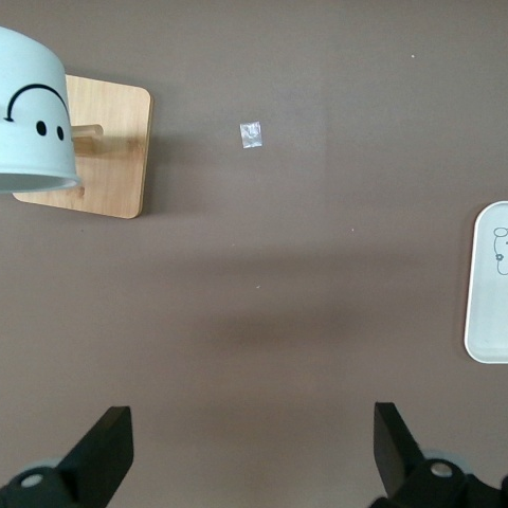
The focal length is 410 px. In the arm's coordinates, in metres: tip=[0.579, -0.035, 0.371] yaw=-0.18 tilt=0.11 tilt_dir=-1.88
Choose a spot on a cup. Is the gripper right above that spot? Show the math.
Cup: pixel (4, 111)
Spot straight below the gripper: (278, 248)
Offset right in the image ~ -0.148 m
Offset up in the image ~ 0.133 m
Image right, in the arm's axes = (cos(yaw), sin(yaw)) = (cos(-0.18), sin(-0.18)) = (0.984, -0.179)
Image up, in the arm's axes = (-sin(yaw), cos(yaw)) = (0.179, 0.984)
Move = offset right * image right + offset up * image up = -0.148 * (0.984, -0.179) + 0.133 * (0.179, 0.984) = (-0.122, 0.157) m
Goal = tip + move = (0.579, -0.035) + (-0.122, 0.157) = (0.457, 0.122) m
Distance to move = sqrt((-0.122)**2 + 0.157**2) = 0.199 m
Lined up (within 0.02 m)? 0.199 >= 0.02, so no
